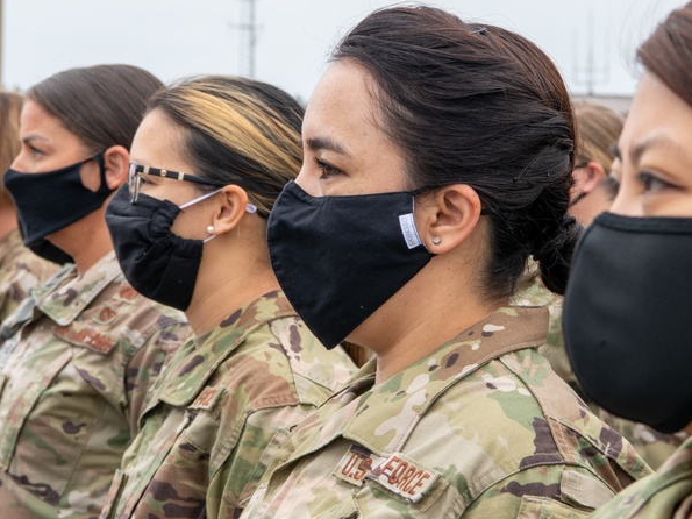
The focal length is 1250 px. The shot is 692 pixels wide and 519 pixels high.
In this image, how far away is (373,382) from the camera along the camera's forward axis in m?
2.21

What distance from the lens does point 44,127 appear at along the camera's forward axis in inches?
147

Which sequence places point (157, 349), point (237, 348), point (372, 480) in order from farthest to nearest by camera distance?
point (157, 349)
point (237, 348)
point (372, 480)

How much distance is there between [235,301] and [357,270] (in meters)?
0.78

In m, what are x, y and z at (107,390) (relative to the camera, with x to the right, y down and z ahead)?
(-0.59, 0.32, 3.09)

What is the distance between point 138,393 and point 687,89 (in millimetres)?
1982

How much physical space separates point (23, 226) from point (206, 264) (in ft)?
3.69

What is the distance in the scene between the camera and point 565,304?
1448 mm

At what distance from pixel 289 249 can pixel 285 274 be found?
49 mm

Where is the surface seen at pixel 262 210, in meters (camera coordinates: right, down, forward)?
(-0.19, -0.11, 2.84)

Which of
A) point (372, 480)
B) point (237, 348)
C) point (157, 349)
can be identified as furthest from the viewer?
point (157, 349)

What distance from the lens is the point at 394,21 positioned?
7.00 ft

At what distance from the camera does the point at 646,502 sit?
4.97 feet

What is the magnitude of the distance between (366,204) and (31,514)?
1.49m

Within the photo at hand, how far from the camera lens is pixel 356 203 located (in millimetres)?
2065

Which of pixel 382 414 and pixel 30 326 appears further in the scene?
pixel 30 326

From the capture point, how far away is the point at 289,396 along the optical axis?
8.17 ft

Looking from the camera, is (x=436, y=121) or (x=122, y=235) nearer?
(x=436, y=121)

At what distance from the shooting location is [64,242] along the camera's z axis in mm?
3713

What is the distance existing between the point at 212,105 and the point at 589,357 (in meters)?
1.68

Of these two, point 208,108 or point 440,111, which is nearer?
point 440,111

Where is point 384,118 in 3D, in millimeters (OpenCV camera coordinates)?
(63, -233, 2068)

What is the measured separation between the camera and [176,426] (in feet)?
8.58
